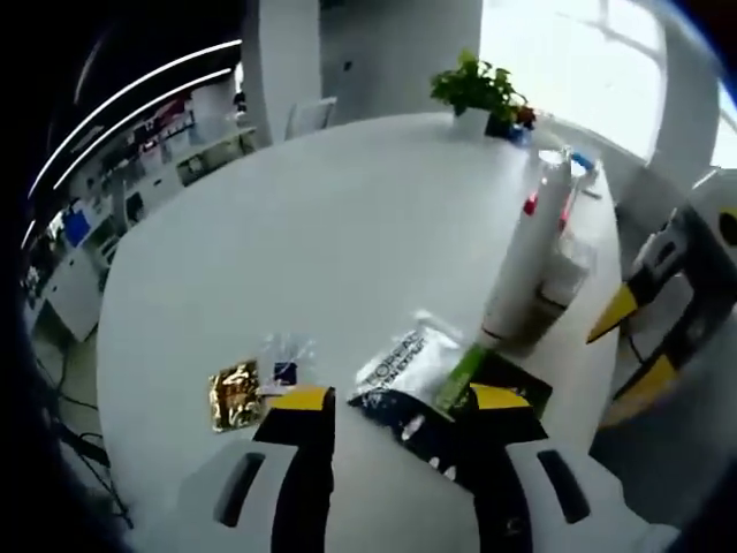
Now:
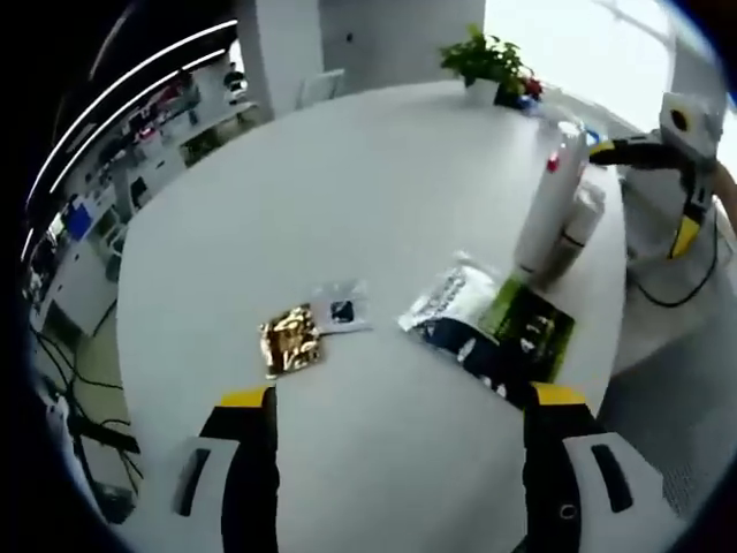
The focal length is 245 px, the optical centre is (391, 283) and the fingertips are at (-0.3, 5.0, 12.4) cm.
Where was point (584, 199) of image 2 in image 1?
[567, 252]
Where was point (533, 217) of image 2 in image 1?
[506, 270]
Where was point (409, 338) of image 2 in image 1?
[351, 409]
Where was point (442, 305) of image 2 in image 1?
[391, 375]
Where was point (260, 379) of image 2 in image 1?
[208, 430]
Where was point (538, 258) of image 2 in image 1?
[506, 322]
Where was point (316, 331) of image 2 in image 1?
[259, 391]
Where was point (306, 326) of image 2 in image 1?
[251, 384]
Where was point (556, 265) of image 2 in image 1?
[530, 330]
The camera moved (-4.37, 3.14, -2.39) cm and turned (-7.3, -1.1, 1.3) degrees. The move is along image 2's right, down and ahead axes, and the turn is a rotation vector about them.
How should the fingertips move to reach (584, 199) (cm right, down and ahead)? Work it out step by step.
Match in image 1: (567, 252)
Lens distortion: too large to triangulate
Depth ≈ 15.1 cm
Right of the camera ≈ 16.4 cm
Down from the camera ≈ -7.1 cm
From the fingertips = (right, down, depth) - fingertips = (16.4, -7.1, 15.1) - (-0.3, 5.0, 12.4) = (16.7, -12.1, 2.7) cm
Between the fingers? no
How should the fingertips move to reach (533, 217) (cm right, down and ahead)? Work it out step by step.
Match in image 1: (506, 270)
Lens distortion: too large to triangulate
Depth ≈ 18.1 cm
Right of the camera ≈ 12.3 cm
Down from the camera ≈ -5.8 cm
From the fingertips = (right, down, depth) - fingertips = (12.3, -5.8, 18.1) - (-0.3, 5.0, 12.4) = (12.6, -10.8, 5.7) cm
Between the fingers? no
